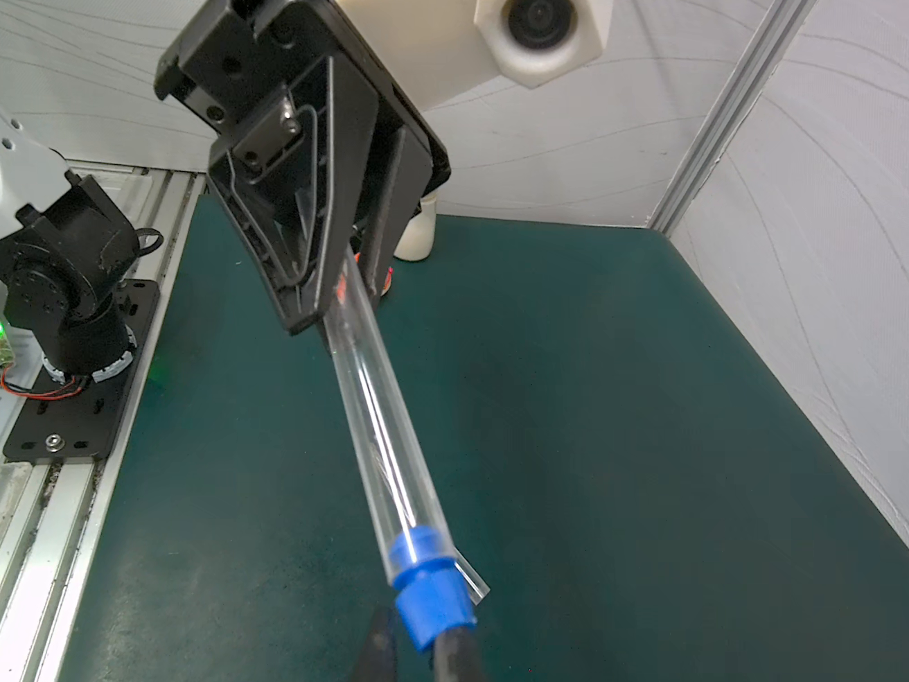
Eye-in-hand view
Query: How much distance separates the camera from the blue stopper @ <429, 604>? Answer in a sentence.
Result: It's about 8.9 cm away.
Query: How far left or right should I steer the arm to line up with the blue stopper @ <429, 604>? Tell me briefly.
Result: 0.3 cm right or so.
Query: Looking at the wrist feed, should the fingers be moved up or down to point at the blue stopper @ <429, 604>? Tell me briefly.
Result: Up, as the camera sees it.
